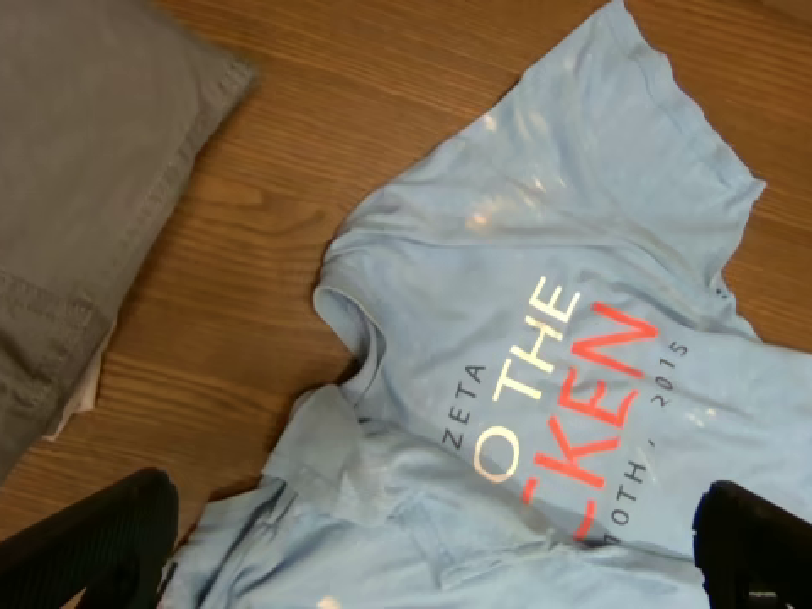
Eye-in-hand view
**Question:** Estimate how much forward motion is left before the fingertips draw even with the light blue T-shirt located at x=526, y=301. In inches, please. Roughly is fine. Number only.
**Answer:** 11

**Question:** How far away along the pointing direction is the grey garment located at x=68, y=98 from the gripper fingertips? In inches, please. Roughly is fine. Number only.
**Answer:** 8

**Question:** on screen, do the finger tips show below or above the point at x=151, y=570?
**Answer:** above

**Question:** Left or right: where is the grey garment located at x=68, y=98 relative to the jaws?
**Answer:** left

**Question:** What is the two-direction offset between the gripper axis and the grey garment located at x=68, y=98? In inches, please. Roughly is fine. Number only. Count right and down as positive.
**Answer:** -7, -2

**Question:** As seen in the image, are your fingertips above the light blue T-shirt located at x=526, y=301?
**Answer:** no

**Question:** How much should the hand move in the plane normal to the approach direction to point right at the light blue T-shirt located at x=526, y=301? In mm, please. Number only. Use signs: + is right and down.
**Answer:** 60, 93

